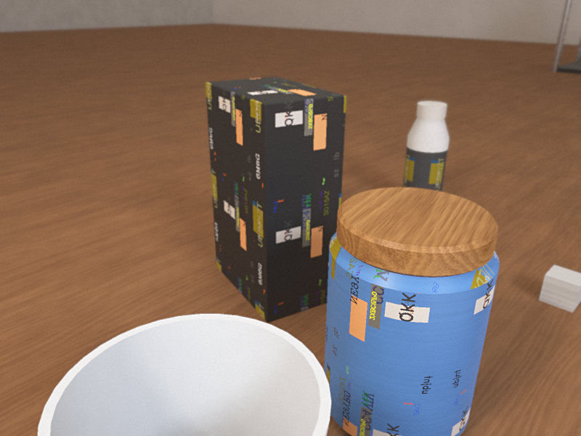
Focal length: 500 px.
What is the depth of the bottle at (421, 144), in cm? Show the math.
Physical span ≈ 4.1 cm
Opposite edges: (407, 143), (447, 147)
Span in the image = √((447 - 407)² + (147 - 143)²) = 40 px
Depth = focal length × physical span / span in the image = 500 × 4.1 / 40 = 51.2 cm
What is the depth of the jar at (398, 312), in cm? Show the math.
Physical span ≈ 7.8 cm
Opposite edges: (327, 309), (489, 316)
Span in the image = √((489 - 327)² + (316 - 309)²) = 162 px
Depth = focal length × physical span / span in the image = 500 × 7.8 / 162 = 24.1 cm
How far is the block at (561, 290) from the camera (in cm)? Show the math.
Physical span ≈ 3.0 cm
Opposite edges: (556, 306), (568, 269)
Span in the image = √((568 - 556)² + (306 - 269)²) = 39 px
Depth = focal length × physical span / span in the image = 500 × 3.0 / 39 = 38.5 cm
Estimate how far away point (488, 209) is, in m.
0.56
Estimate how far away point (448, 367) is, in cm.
23.3
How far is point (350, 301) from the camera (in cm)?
23.5
